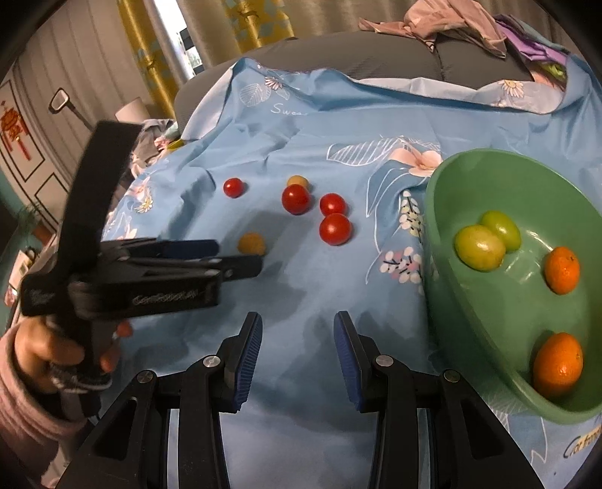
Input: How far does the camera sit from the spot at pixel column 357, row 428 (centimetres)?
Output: Estimated at 10.9 cm.
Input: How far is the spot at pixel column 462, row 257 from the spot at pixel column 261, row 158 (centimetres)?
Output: It's about 26.9 cm.
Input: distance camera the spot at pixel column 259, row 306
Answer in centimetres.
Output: Its depth is about 19.1 cm.
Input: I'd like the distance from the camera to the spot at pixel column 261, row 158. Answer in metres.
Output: Estimated at 0.295 m.
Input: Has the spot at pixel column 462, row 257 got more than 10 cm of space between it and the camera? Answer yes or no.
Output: Yes.
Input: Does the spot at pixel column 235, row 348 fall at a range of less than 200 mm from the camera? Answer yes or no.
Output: Yes.
